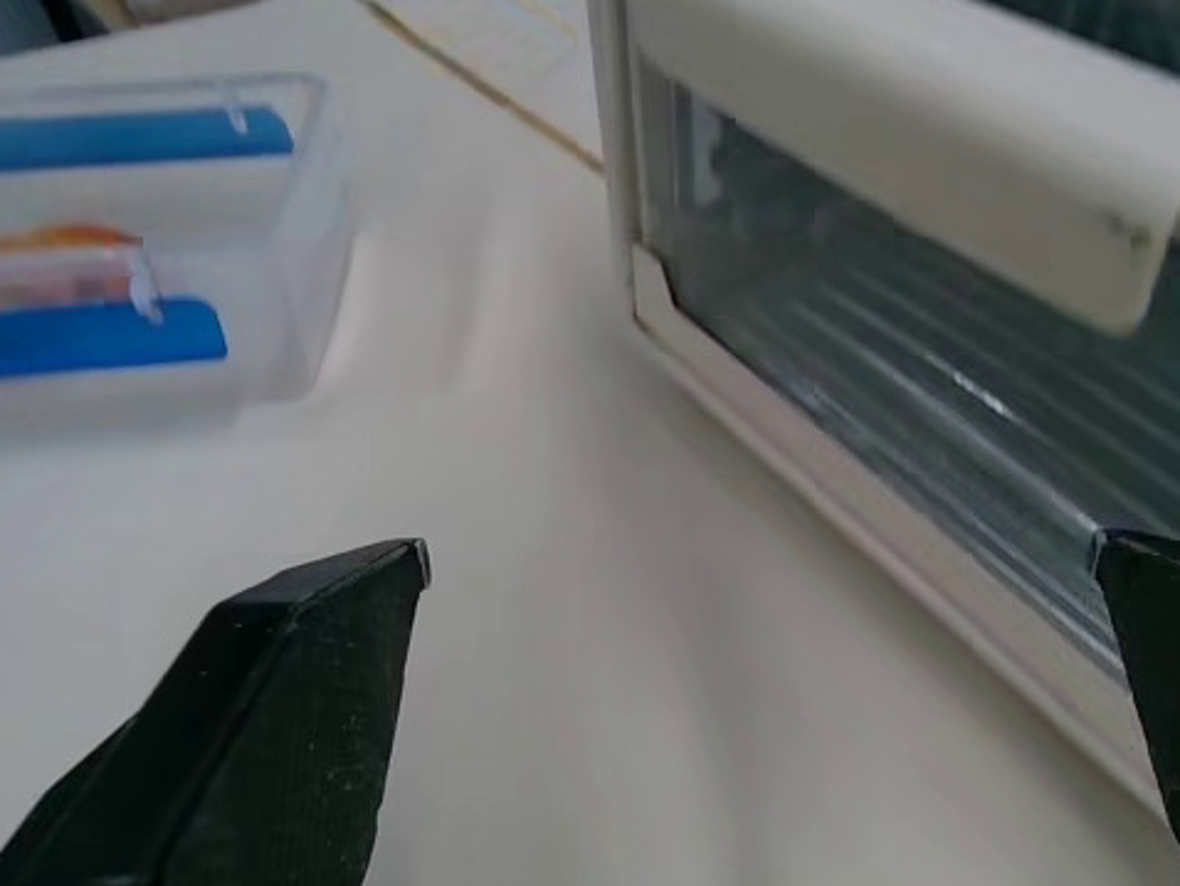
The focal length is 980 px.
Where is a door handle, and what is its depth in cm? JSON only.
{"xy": [956, 119], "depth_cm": 15.4}
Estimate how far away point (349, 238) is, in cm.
40.0
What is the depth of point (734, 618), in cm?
27.6
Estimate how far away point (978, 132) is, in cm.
15.1
